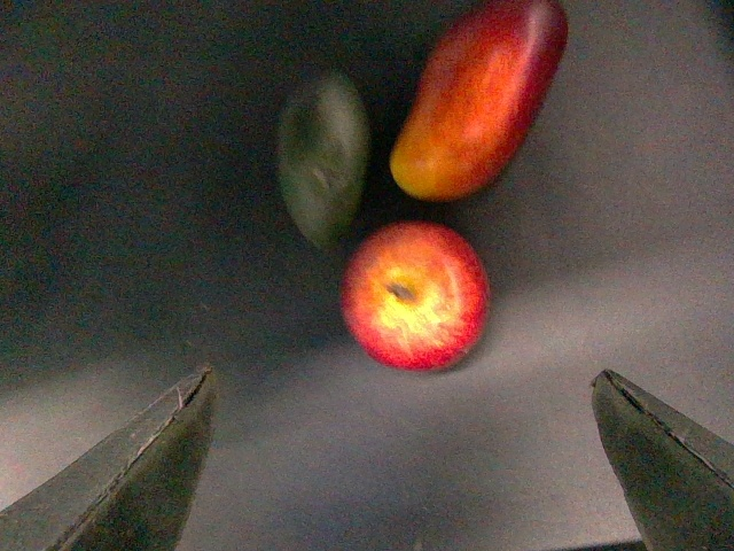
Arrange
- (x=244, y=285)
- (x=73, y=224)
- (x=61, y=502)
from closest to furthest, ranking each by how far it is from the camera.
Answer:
1. (x=61, y=502)
2. (x=244, y=285)
3. (x=73, y=224)

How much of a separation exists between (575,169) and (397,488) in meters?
0.213

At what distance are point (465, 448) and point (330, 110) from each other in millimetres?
208

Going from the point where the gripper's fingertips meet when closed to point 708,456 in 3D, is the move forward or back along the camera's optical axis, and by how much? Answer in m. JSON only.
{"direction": "back", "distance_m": 0.028}

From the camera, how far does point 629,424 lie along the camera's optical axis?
88mm

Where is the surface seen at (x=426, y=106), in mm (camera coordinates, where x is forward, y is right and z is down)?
(242, 31, -93)

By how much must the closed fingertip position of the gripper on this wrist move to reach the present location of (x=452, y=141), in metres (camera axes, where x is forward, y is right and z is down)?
(0.134, 0.036, -0.094)

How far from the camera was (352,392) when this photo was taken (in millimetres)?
285

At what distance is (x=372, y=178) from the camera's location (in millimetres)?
287

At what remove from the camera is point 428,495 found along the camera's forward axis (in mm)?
269

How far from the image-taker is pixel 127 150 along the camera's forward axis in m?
0.346

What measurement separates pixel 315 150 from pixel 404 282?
0.311ft

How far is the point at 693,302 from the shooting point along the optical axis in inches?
9.38

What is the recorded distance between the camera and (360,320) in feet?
0.735

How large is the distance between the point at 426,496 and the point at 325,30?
0.305 meters

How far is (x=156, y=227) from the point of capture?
0.333m

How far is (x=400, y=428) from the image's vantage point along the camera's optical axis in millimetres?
276

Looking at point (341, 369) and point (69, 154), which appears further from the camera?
point (69, 154)

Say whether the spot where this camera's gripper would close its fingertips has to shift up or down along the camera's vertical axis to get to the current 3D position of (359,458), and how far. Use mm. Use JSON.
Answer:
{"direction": "down", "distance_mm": 87}

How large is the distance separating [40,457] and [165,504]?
36.3cm

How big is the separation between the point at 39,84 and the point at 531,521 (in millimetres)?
488

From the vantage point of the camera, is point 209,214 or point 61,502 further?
point 209,214

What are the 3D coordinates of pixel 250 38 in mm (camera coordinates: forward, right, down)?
(322, -83, -172)

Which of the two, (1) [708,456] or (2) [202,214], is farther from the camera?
(2) [202,214]

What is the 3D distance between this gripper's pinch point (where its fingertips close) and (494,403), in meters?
0.181

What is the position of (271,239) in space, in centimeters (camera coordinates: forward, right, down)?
(30.5, -6.4, -2.8)

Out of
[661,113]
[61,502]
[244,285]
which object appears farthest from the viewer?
[244,285]
